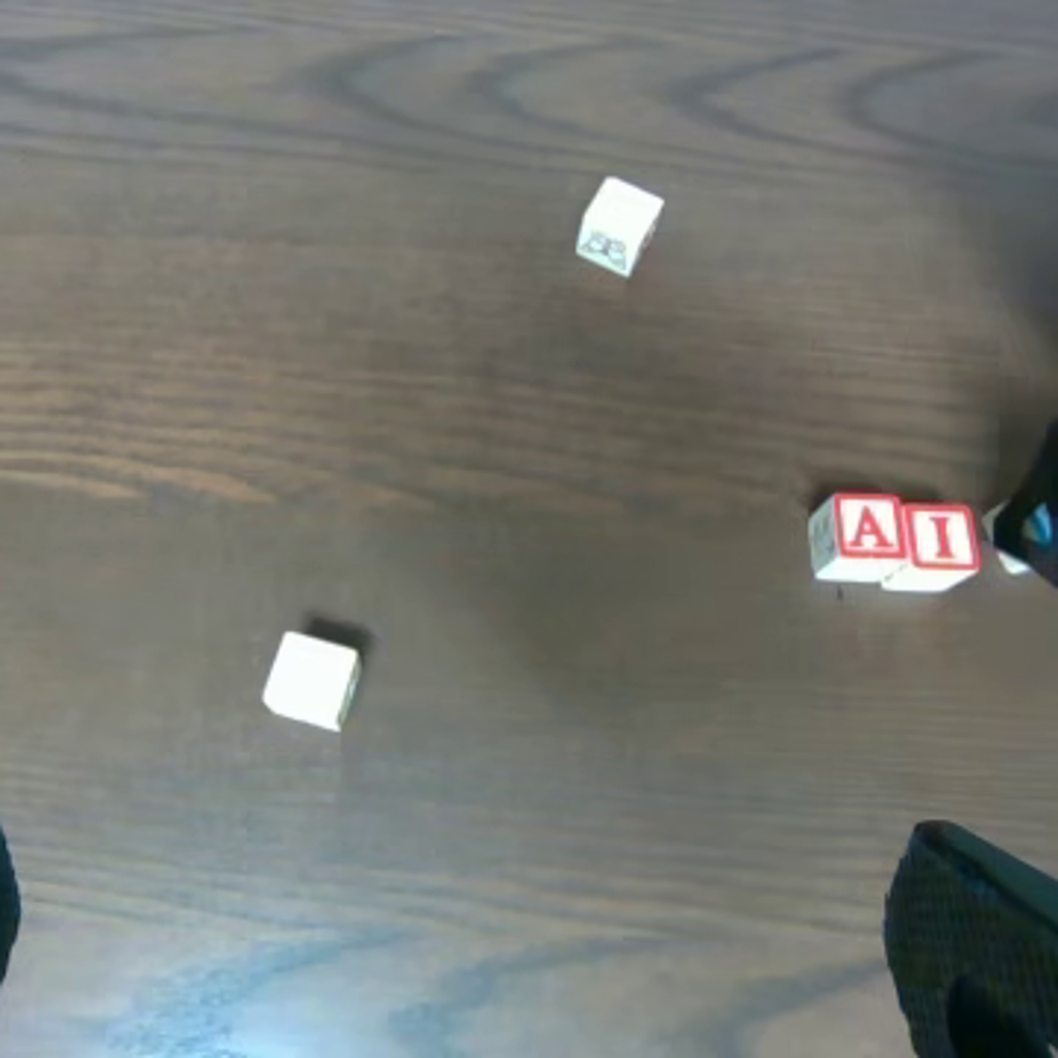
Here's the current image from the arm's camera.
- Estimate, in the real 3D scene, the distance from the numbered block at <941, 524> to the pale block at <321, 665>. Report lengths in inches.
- About 10.6 in.
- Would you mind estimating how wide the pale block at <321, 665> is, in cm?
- About 3.3 cm.
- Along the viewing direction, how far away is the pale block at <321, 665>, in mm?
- About 384 mm.
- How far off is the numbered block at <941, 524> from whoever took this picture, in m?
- About 0.406 m.
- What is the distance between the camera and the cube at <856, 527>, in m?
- About 0.406 m.
